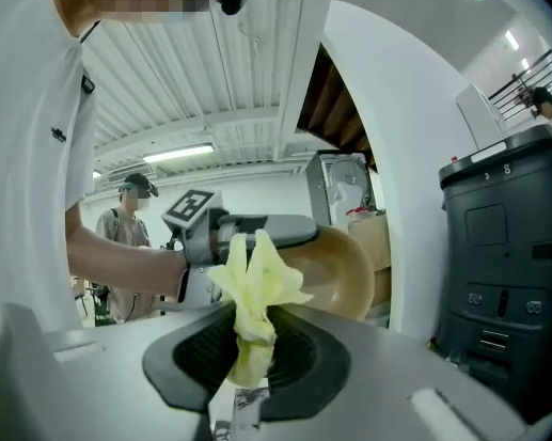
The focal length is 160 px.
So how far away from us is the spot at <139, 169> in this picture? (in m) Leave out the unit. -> 2.698
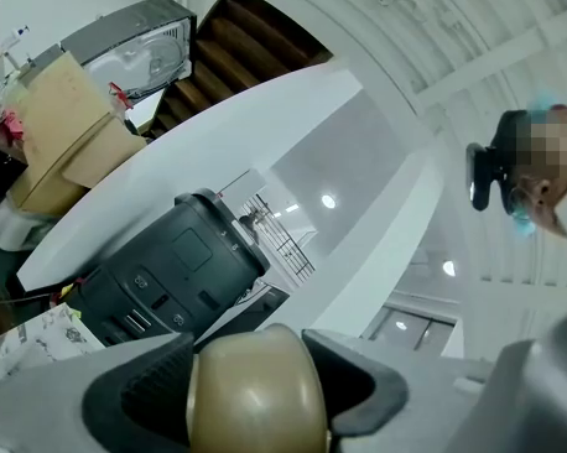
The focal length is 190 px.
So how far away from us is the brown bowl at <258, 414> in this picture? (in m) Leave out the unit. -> 0.061
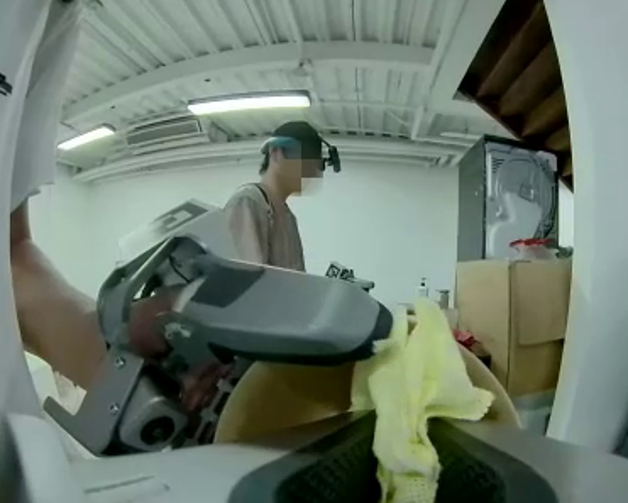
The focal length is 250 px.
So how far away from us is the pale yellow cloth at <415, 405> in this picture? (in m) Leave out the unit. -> 0.080
